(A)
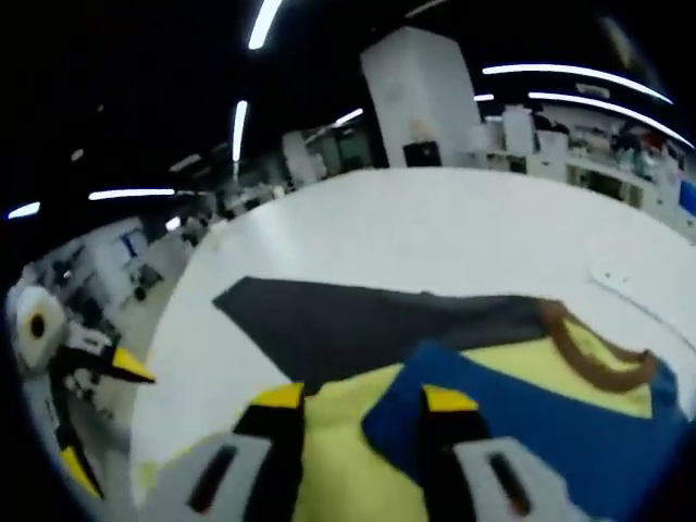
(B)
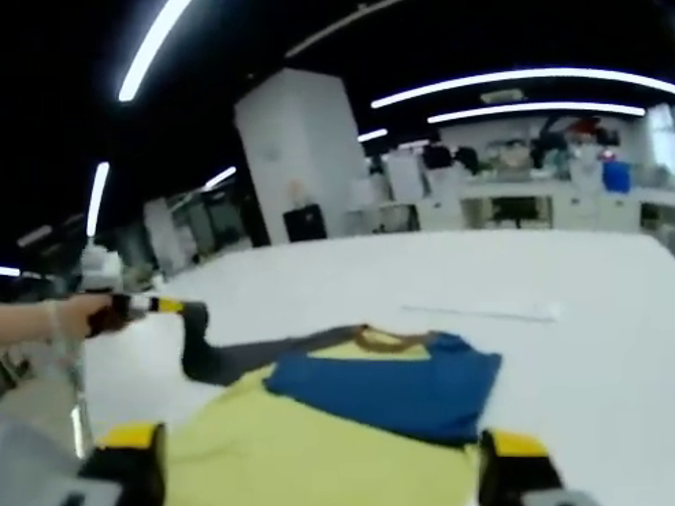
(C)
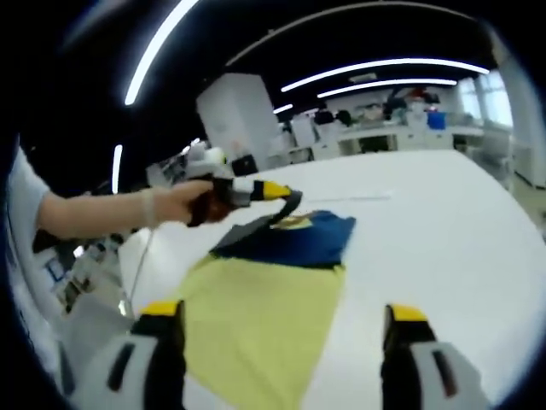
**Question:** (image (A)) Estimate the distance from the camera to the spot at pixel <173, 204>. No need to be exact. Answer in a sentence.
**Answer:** As far as I can tell, the spot at pixel <173, 204> is 367 cm from the camera.

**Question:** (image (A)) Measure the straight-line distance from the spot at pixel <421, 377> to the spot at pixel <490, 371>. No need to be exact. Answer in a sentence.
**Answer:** A string stretched from the spot at pixel <421, 377> to the spot at pixel <490, 371> would measure 5 cm.

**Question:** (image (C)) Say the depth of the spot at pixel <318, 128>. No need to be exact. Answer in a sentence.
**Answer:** The spot at pixel <318, 128> has a depth from the camera of 223 cm.

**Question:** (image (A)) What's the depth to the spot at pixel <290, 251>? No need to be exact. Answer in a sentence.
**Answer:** The photo places the spot at pixel <290, 251> at a depth of 45 cm.

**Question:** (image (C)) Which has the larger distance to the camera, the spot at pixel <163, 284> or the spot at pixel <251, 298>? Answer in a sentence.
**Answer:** Comparing how far the spot at pixel <163, 284> and the spot at pixel <251, 298> are from the camera, the farther is the spot at pixel <163, 284>.

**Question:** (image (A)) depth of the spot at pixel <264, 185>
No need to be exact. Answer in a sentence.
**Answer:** The range from the camera to the spot at pixel <264, 185> is 453 cm.

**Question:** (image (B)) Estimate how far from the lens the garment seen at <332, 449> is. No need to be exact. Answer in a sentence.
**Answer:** Seen from the camera, the garment seen at <332, 449> lies at a depth of 24 cm.

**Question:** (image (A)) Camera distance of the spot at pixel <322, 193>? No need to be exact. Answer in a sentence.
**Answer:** In camera coordinates, the spot at pixel <322, 193> has a depth of 101 cm.

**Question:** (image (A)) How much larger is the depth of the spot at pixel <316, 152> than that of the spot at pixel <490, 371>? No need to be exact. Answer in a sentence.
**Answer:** The additional distance from the camera to the spot at pixel <316, 152>, beyond the spot at pixel <490, 371>, is 455 cm.

